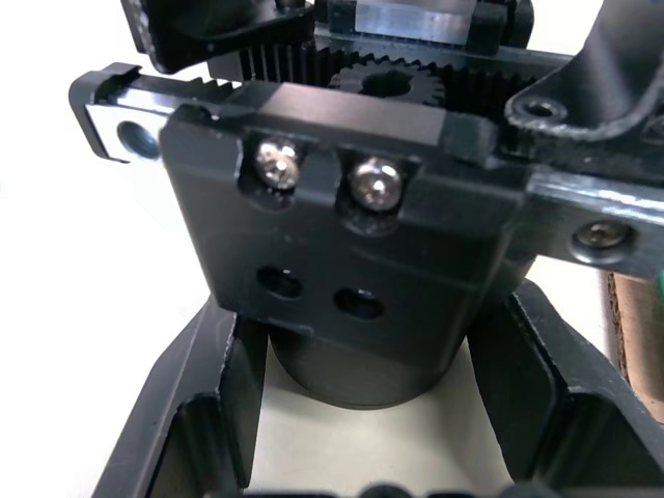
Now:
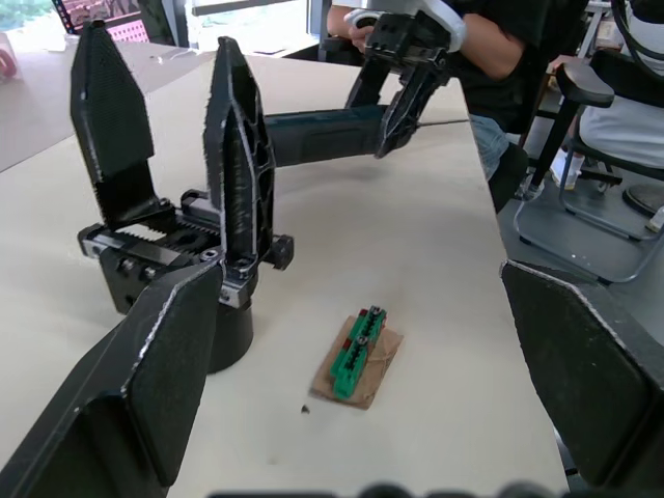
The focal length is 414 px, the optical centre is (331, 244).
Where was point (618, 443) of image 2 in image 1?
on the gripper
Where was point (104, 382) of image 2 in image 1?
on the gripper
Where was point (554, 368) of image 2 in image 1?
on the gripper
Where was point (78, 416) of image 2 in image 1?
on the gripper
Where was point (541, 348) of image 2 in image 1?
on the gripper
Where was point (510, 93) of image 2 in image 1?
out of view
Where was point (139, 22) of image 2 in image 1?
out of view
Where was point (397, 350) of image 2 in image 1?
out of view
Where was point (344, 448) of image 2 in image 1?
out of view
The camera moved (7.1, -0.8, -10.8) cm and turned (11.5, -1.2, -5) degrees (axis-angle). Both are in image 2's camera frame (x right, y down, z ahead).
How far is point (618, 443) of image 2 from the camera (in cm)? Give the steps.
In image 1: it moves with the camera, so can't triangulate
Depth by eye ≈ 6.3 cm
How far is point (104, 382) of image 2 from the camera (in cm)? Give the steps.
In image 1: it moves with the camera, so can't triangulate
Depth by eye ≈ 5.9 cm
